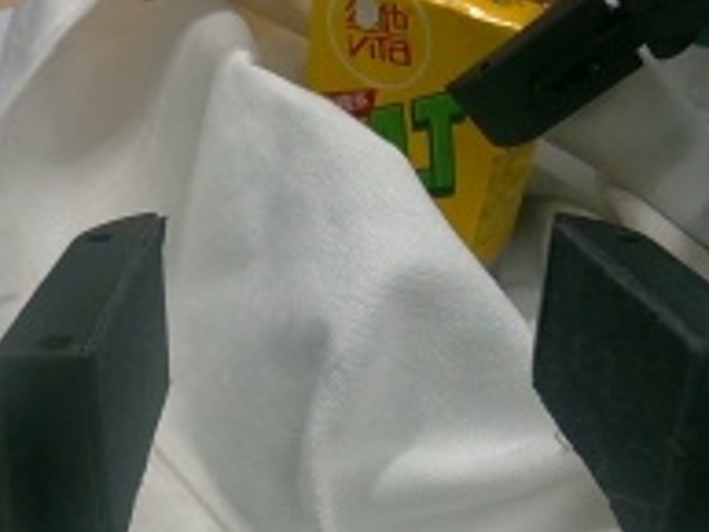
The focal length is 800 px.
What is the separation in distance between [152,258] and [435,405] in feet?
0.287

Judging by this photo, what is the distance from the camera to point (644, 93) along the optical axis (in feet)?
0.879

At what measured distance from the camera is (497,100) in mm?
198

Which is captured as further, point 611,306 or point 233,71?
point 233,71

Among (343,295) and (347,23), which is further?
(347,23)

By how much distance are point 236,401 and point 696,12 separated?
0.131 m

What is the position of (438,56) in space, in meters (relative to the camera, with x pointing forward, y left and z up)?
(0.221, -0.022, 0.057)

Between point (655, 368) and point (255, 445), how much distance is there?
105mm

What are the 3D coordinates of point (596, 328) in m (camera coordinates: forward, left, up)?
(0.096, -0.028, -0.007)

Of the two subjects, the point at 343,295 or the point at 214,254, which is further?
the point at 214,254

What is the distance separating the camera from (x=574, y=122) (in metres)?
0.282

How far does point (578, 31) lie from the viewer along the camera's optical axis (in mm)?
189

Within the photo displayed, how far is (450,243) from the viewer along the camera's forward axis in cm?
16.8

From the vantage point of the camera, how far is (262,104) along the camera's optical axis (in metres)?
0.194

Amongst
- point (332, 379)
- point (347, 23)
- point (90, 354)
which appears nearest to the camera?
point (90, 354)

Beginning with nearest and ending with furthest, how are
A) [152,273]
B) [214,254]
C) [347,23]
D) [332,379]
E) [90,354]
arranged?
[90,354]
[152,273]
[332,379]
[214,254]
[347,23]

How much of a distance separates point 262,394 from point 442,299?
0.044 metres

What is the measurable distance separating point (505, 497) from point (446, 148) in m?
0.104

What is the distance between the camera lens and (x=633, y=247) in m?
0.100

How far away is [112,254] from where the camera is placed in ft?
0.309

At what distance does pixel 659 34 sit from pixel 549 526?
0.366ft

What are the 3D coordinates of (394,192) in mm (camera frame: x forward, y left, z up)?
(170, -8, 15)

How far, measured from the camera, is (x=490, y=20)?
0.210 metres
